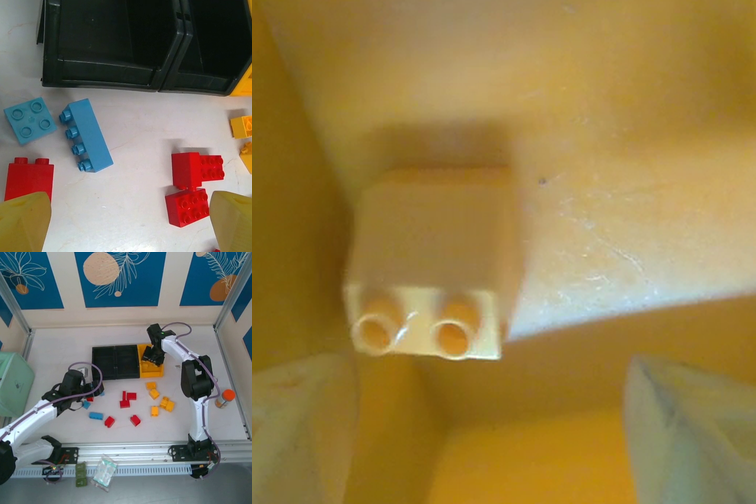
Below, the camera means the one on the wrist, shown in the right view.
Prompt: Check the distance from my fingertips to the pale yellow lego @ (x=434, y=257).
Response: 2.9cm

